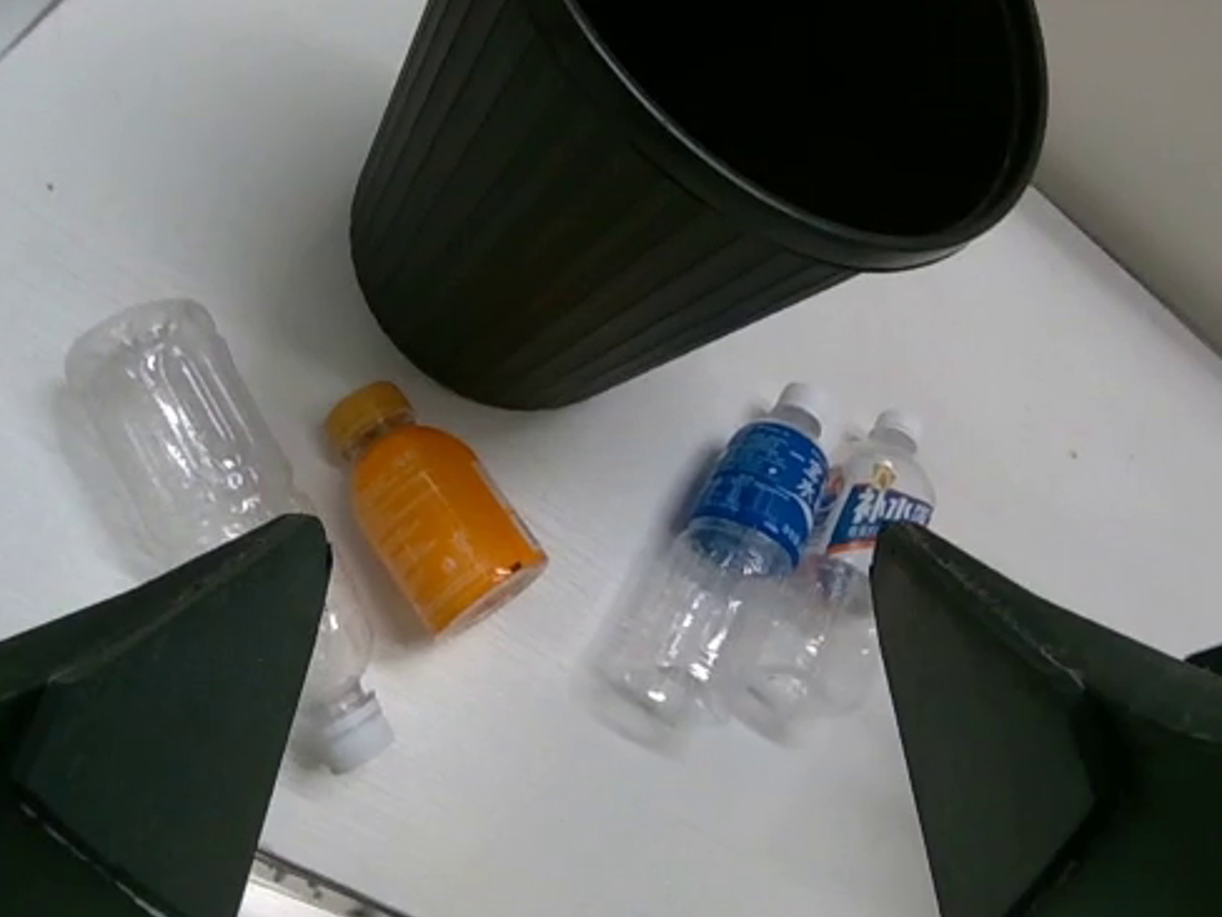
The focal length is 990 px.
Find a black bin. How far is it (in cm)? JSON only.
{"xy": [724, 73], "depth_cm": 49.5}
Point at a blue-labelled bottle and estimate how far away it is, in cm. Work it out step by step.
Location: (734, 554)
Opposite edges: (686, 529), (784, 580)
Size in the image = sqrt((784 - 686)^2 + (580 - 529)^2) = 110 px
Real size: about 6.1 cm
Depth = focal length * real size / size in the image = 990 * 6.1 / 110 = 54.9 cm
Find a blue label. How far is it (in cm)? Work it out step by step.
Location: (762, 487)
Opposite edges: (717, 465), (815, 504)
Size in the image = sqrt((815 - 717)^2 + (504 - 465)^2) = 105 px
Real size: about 5.8 cm
Depth = focal length * real size / size in the image = 990 * 5.8 / 105 = 54.7 cm
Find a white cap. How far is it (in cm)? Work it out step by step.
Location: (361, 730)
Opposite edges: (321, 760), (382, 716)
Size in the image = sqrt((382 - 321)^2 + (760 - 716)^2) = 75 px
Real size: about 3.0 cm
Depth = focal length * real size / size in the image = 990 * 3.0 / 75 = 39.6 cm
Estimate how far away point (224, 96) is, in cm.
50.1
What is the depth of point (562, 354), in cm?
44.2
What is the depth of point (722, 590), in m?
0.562
